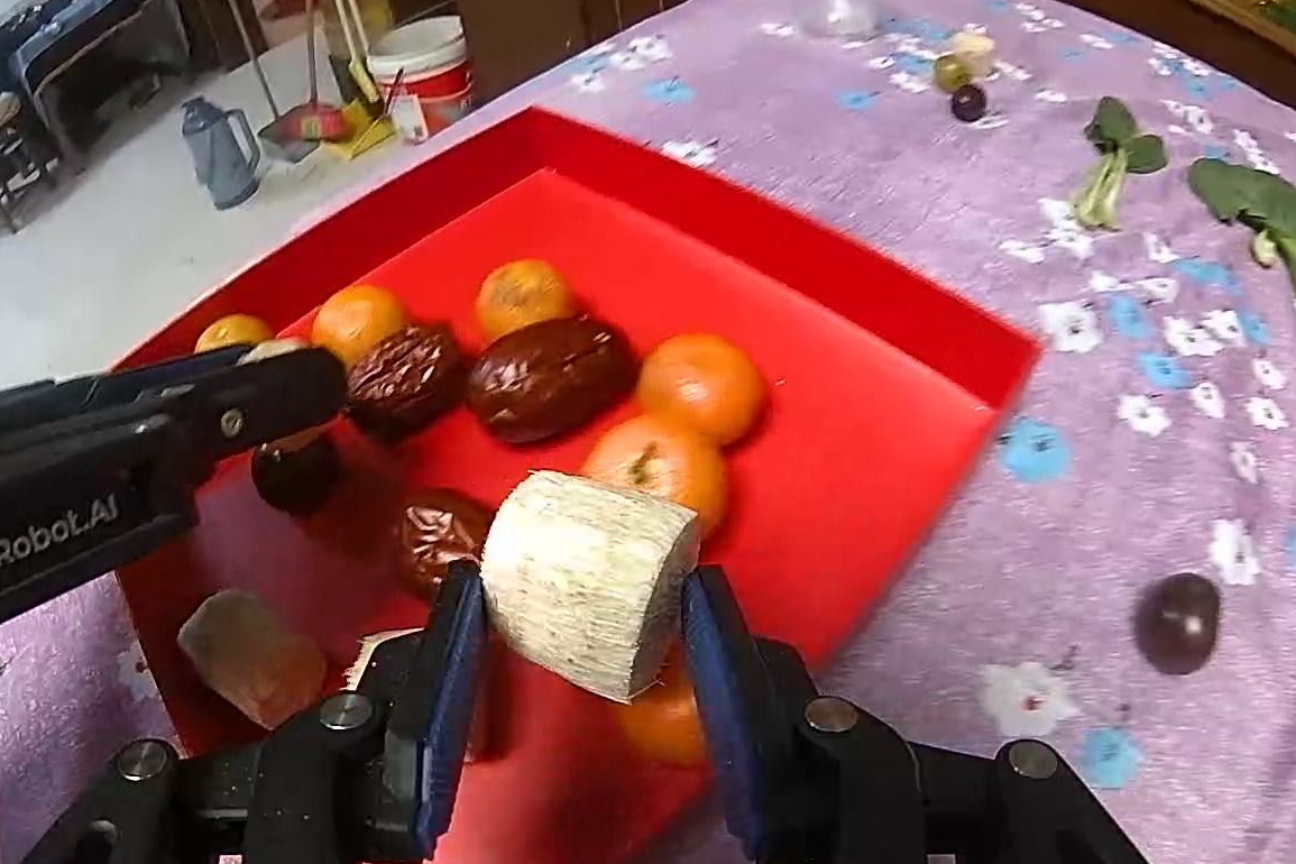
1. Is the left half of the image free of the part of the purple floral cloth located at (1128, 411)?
yes
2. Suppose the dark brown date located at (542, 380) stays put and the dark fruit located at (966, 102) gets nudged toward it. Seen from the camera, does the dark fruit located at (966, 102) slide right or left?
left
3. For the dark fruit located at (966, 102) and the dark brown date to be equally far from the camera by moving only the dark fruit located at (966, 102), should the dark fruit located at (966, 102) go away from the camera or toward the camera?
toward the camera
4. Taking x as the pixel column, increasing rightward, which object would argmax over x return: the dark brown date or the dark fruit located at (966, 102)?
the dark fruit
